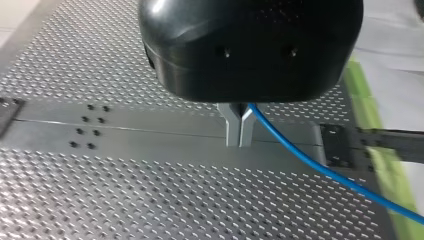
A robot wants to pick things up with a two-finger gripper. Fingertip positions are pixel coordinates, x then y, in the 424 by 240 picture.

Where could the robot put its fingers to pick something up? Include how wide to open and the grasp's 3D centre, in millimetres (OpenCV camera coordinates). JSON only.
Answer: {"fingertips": [[289, 162], [301, 143]], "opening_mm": 52, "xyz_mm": [144, 43, 549]}

